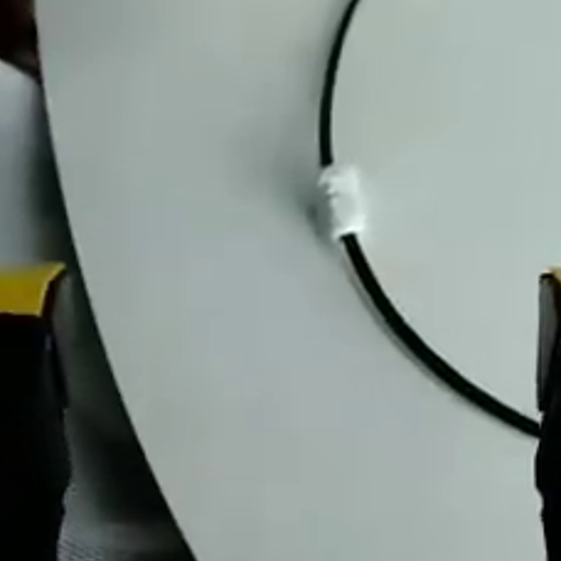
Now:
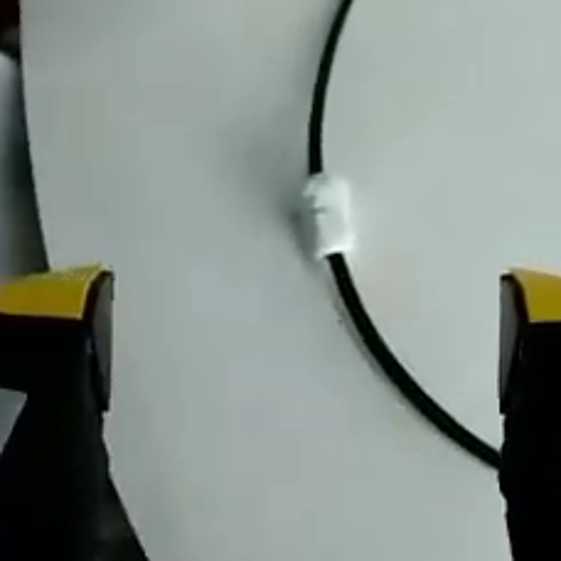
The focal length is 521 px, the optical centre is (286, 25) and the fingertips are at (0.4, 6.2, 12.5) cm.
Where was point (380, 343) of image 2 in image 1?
[396, 314]
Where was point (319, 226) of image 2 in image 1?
[332, 209]
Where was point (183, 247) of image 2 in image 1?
[206, 239]
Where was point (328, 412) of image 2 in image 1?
[352, 382]
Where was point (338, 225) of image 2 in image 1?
[350, 208]
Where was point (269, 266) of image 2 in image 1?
[287, 251]
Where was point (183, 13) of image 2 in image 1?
[196, 30]
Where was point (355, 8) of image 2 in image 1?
[356, 21]
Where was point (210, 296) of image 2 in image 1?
[234, 281]
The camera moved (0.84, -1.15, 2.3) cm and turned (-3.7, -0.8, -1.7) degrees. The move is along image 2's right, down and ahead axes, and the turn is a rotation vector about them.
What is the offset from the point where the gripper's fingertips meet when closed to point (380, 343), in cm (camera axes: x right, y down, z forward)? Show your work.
Match in image 1: (396, 314)
Lens distortion: too large to triangulate
Depth by eye ≈ 15.9 cm
Right of the camera ≈ 3.3 cm
Down from the camera ≈ 11.3 cm
From the fingertips = (right, down, depth) − fingertips = (3.3, 11.3, 15.9) − (0.4, 6.2, 12.5) = (2.9, 5.1, 3.4) cm
If I closed now, would that point be between the fingertips? no
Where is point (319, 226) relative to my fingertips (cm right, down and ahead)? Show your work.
Match in image 1: (332, 209)
Lens distortion: small
Without the rotation = (332, 209) rotated by (3.7, 0.8, 1.7) degrees = (333, 174)
Parallax in y = 174 − 226 = -52 px
Pixels from centre = 174 − 25 = 149 px
Depth = (focal length × move down − pixels from centre × move ahead) / parallax = (521 × (-1.15) − 149 × 2.3) / (-52) = (-599.15 − 342.7) / (-52) = -941.85 / (-52) = 18.1 cm
Right of the camera ≈ 1.2 cm
Down from the camera ≈ 7.4 cm
From the fingertips = (right, down, depth) − fingertips = (1.2, 7.4, 18.1) − (0.4, 6.2, 12.5) = (0.8, 1.2, 5.6) cm
If I closed now, would that point be between the fingertips? no
